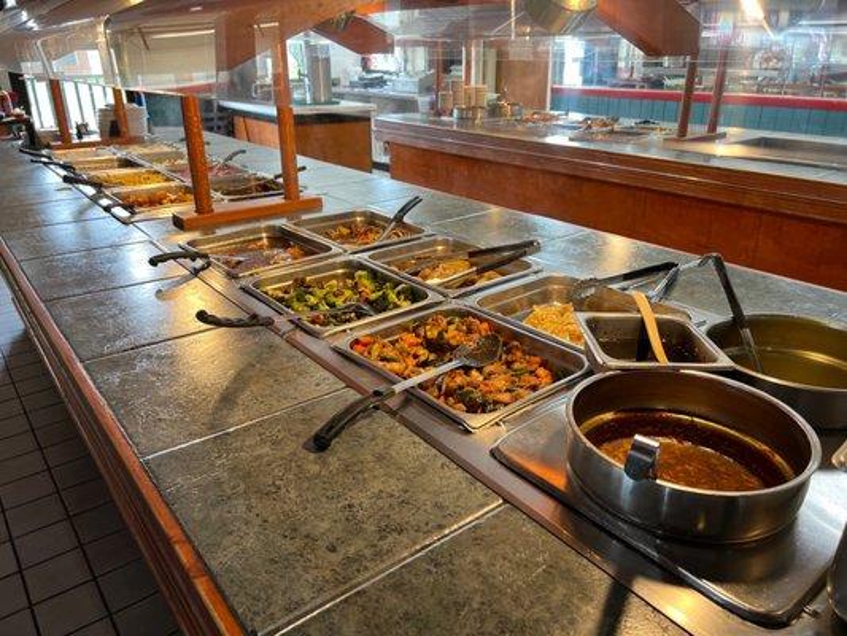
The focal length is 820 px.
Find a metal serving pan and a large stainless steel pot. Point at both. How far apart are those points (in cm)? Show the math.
Metal serving pan: pixel (502, 328), depth ≈ 132.7 cm
Large stainless steel pot: pixel (677, 498), depth ≈ 81.7 cm
Gap across the image ≈ 20.5 cm
Depth gap = 132.7 - 81.7 = 51.0 cm
Straight-line distance = sqrt(gap across the image^2 + depth gap^2) = sqrt(20.5^2 + 51.0^2) = 55.0 cm
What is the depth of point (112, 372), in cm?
118.2
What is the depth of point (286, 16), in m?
1.173
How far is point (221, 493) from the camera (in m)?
0.944
